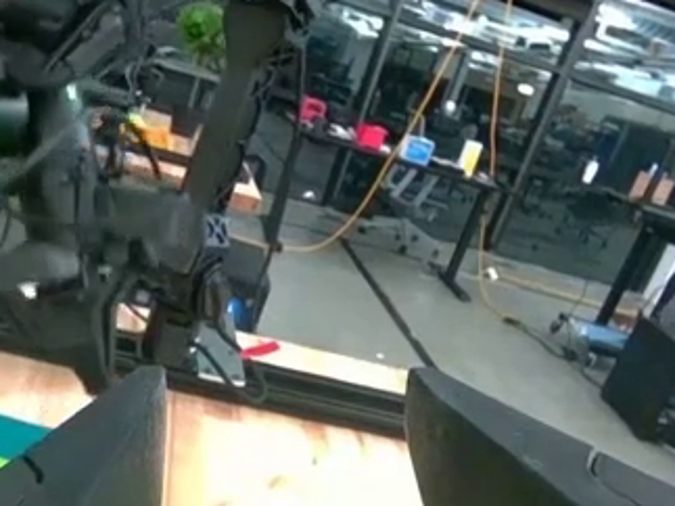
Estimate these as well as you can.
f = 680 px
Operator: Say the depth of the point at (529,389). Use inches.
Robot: 137.2 inches.
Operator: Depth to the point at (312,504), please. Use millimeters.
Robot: 567 millimeters.
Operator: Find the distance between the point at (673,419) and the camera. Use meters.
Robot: 3.387 meters.
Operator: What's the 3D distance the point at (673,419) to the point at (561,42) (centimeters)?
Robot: 252.0 centimeters.
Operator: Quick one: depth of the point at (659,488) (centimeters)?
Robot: 7.2 centimeters.
